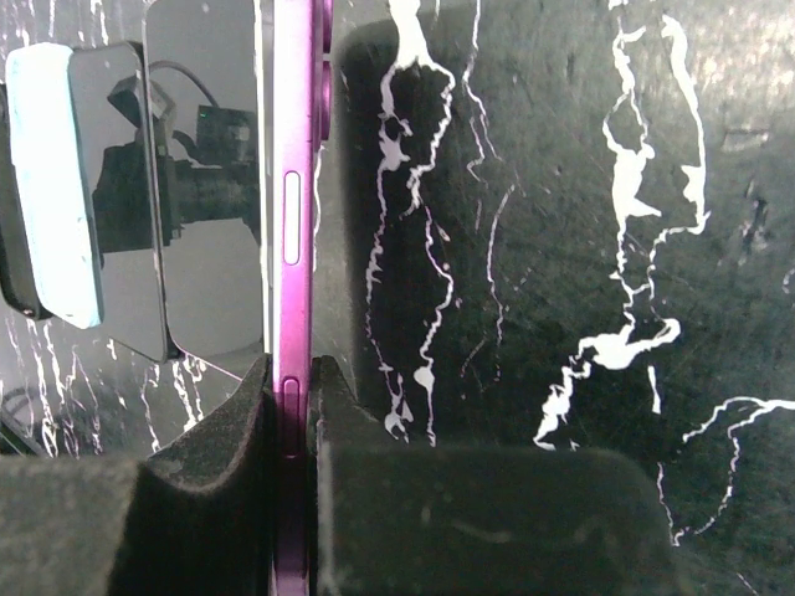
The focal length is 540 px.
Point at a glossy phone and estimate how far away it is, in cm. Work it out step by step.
Location: (44, 152)
Opposite edges: (33, 45), (70, 323)
Apparent size = sqrt((70 - 33)^2 + (323 - 45)^2) = 280 px
True size ≈ 15.7 cm
Distance from the camera = focal length * true size / apparent size = 540 * 15.7 / 280 = 30.3 cm
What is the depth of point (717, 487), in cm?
12.0
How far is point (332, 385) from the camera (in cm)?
11.6
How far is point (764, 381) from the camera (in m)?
0.111
